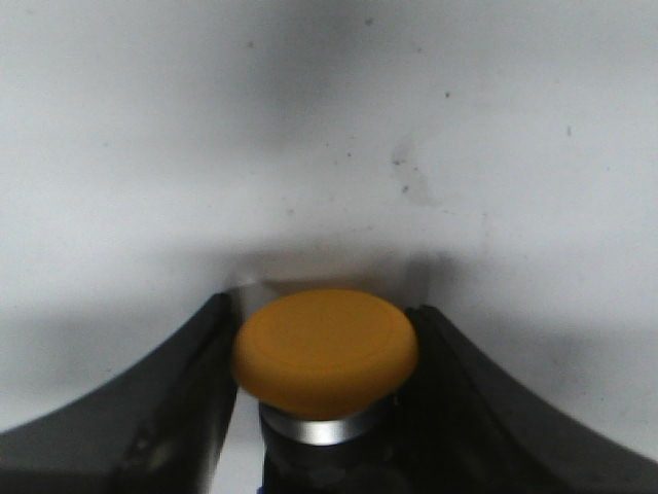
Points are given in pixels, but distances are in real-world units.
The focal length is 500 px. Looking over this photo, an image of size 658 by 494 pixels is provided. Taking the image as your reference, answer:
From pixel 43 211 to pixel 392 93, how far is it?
0.08m

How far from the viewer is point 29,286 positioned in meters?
0.11

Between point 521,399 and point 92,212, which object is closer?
point 521,399

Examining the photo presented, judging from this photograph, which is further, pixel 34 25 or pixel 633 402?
pixel 633 402

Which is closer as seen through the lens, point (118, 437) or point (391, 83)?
point (118, 437)

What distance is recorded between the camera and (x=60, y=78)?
0.10 metres

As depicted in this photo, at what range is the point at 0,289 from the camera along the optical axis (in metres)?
0.11

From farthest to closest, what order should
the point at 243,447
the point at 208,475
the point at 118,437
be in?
the point at 243,447 > the point at 208,475 > the point at 118,437

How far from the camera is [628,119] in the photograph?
11.5 centimetres

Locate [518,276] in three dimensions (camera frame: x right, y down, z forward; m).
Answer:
(0.046, 0.013, 0.123)

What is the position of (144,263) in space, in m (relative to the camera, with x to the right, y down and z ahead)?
(-0.042, 0.009, 0.114)

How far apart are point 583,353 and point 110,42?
13.2 centimetres

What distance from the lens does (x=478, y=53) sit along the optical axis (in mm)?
109

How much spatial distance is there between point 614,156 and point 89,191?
118 millimetres

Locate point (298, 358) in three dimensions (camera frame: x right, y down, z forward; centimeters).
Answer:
(-0.6, 2.5, 9.3)

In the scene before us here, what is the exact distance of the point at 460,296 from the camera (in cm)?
12.3

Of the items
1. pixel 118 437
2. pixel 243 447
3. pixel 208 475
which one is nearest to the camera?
pixel 118 437

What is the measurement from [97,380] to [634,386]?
0.448 feet

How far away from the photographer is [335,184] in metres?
0.11

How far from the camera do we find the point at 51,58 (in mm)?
102

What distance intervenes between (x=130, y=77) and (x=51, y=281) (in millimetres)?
49

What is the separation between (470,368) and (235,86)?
2.84 inches

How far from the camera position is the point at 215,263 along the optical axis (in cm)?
11.6
